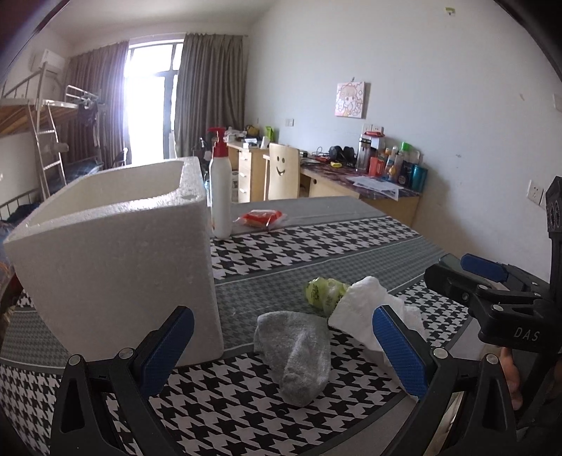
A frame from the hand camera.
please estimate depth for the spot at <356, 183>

Approx. 86.9 centimeters

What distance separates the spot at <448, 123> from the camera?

Approx. 74.1 centimeters

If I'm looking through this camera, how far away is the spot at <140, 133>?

Approx. 260.6 centimeters

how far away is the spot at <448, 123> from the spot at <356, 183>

Approx. 67.1 centimeters

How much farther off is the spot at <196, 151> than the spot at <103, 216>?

Approx. 266.4 centimeters

